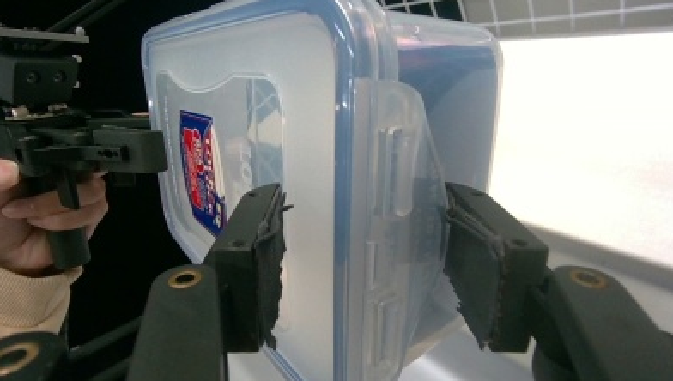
### I'd like the distance from the camera to the container at [251, 96]. Roughly is fine.
approximately 13 cm

### which one closer to camera, the point at [493, 215] or the point at [248, 157]?
the point at [493, 215]

### How far is the point at [78, 174] to the container at [251, 96]? Roughly is fine.
approximately 19 cm

